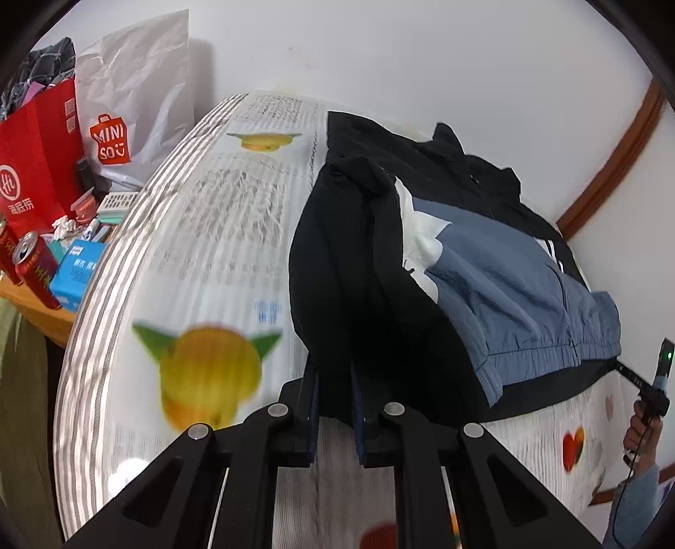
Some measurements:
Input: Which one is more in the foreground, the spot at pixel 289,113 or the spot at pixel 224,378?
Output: the spot at pixel 224,378
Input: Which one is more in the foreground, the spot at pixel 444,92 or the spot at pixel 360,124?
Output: the spot at pixel 360,124
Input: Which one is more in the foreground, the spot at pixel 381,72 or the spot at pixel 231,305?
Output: the spot at pixel 231,305
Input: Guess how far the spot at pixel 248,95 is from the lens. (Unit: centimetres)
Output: 32.1 cm
